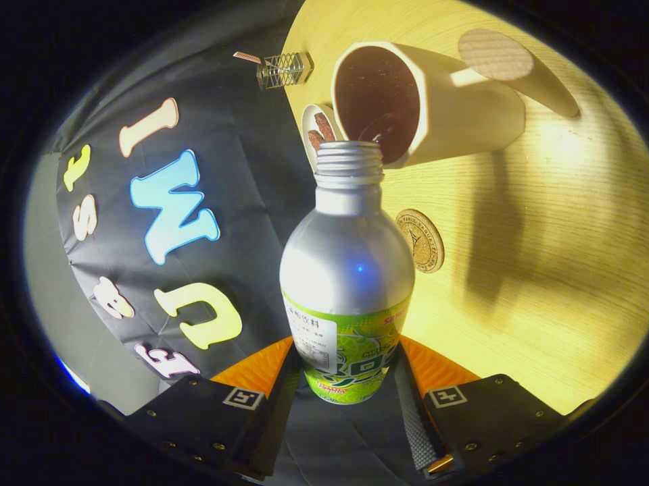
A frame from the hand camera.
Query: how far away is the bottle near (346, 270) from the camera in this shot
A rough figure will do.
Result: around 8 centimetres
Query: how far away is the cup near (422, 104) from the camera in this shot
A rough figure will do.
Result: around 6 centimetres
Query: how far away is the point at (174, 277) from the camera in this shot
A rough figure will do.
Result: around 62 centimetres
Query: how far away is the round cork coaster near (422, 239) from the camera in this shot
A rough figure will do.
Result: around 27 centimetres
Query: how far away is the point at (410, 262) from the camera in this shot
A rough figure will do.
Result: around 9 centimetres
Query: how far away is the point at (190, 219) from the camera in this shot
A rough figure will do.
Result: around 61 centimetres
